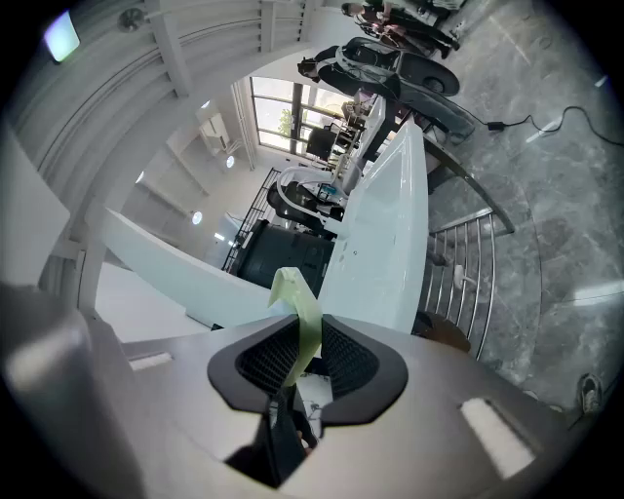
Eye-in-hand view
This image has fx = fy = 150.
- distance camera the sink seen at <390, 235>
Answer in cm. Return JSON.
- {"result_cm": 56.4}
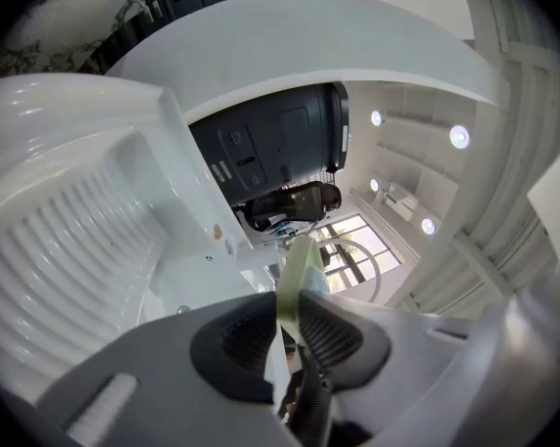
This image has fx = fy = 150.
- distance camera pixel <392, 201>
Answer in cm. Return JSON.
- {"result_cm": 463.7}
